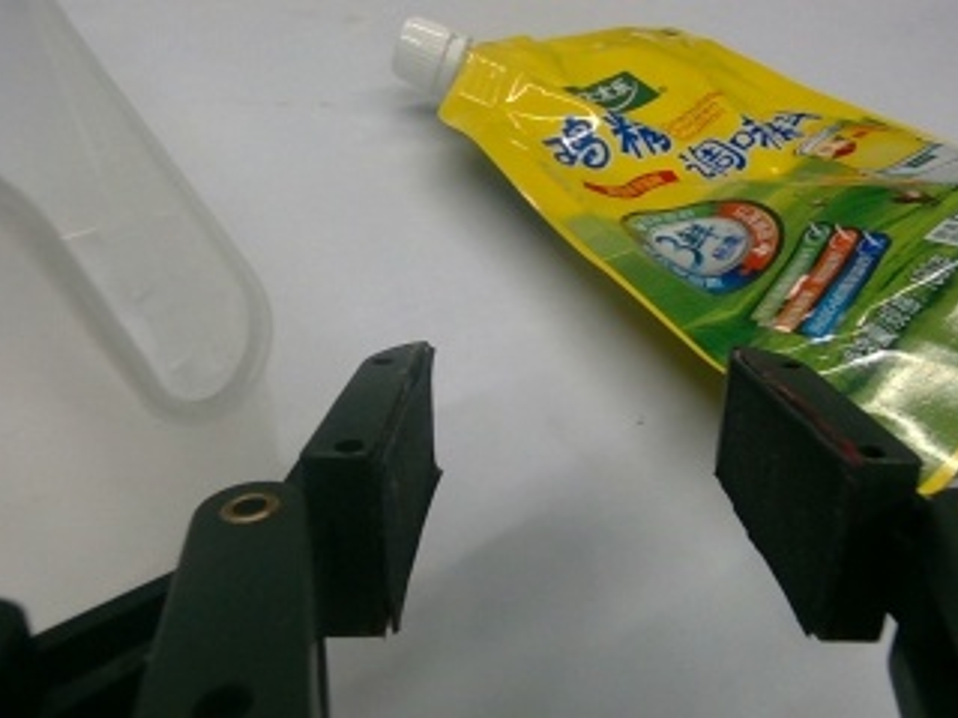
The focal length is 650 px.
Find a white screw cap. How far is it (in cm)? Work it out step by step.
Location: (432, 49)
Edges: (398, 44), (456, 69)
Apparent span = √((456 - 398)² + (69 - 44)²) = 63 px
Physical span ≈ 2.0 cm
Distance = focal length · physical span / apparent span = 650 · 2.0 / 63 = 20.6 cm
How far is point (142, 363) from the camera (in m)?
0.144
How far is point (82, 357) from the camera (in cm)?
14.4
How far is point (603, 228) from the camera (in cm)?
16.0
